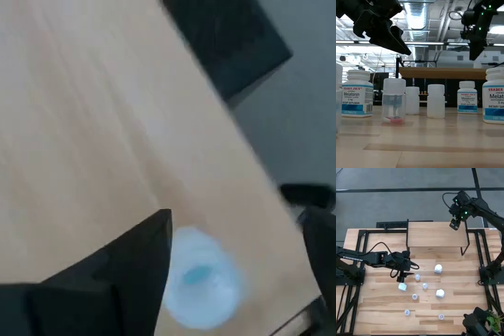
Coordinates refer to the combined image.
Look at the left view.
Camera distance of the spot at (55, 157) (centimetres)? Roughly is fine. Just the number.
17

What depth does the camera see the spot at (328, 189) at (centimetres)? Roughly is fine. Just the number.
30

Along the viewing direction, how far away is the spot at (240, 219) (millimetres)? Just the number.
175

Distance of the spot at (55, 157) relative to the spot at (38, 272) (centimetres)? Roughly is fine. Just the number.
6

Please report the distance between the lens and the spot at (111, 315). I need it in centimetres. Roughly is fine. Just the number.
6

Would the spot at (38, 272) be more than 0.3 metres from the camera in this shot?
No.

